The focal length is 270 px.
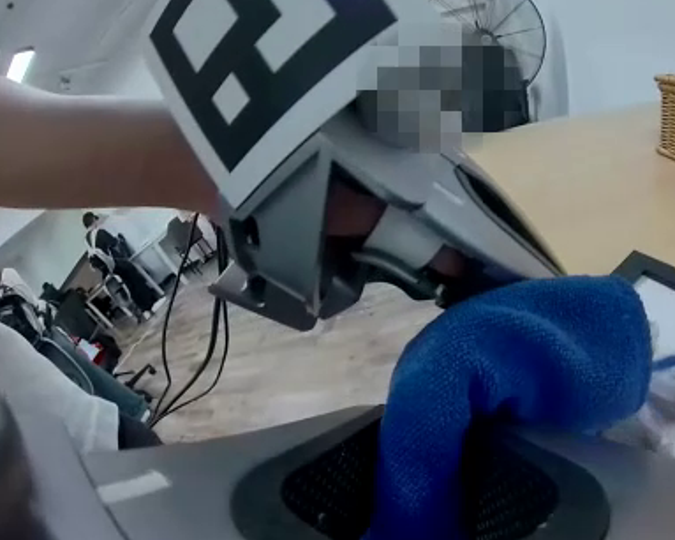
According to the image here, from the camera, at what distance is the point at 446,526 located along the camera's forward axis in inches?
2.48

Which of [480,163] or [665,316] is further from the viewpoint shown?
[480,163]

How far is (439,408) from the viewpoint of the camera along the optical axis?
6.6cm

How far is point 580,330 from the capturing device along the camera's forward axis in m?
0.057

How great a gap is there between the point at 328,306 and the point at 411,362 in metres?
0.060

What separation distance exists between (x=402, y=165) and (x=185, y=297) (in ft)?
12.956

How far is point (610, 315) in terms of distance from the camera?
53mm

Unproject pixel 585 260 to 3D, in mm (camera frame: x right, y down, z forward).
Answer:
(171, -9, 132)

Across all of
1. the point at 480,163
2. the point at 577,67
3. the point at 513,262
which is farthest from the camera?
the point at 577,67

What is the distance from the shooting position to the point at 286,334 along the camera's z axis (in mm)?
1702

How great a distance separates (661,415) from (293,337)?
167.5cm

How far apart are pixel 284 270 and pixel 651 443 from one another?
0.495 ft

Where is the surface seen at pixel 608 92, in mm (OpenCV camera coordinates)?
(1259, -962, 734)

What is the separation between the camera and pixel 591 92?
87.3 cm

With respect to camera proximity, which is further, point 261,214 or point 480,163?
point 480,163

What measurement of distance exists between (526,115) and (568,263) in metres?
2.390

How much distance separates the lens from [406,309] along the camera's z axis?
4.224ft

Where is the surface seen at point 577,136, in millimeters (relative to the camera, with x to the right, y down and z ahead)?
(362, -229, 286)

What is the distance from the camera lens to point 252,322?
2077 mm

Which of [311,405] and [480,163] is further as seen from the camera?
[311,405]

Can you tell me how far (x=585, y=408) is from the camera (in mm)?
52

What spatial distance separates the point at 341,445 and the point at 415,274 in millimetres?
58

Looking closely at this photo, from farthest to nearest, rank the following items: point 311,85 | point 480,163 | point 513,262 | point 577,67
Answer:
point 577,67 → point 480,163 → point 513,262 → point 311,85
